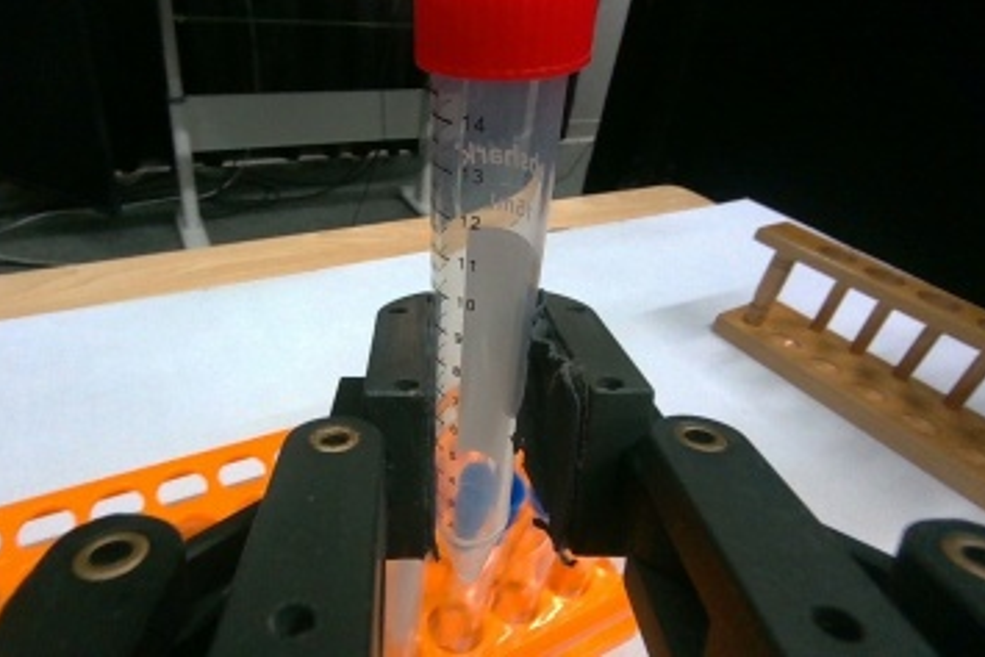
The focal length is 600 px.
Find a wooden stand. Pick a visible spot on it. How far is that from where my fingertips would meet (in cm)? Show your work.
Where the fingertips would meet: at (475, 365), depth ≈ 11.4 cm
Wooden stand: at (958, 444), depth ≈ 34.8 cm
Forward = object depth − fingertip depth = 34.8 − 11.4 = 23.4 cm
Right of the fingertips ≈ 30.1 cm
Down from the fingertips ≈ 6.2 cm
Total distance = √(forward² + right² + down²) = √(23.4² + 30.1² + 6.2²) = 38.6 cm
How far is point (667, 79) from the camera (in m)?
1.415
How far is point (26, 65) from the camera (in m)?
1.426
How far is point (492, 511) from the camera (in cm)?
10.6
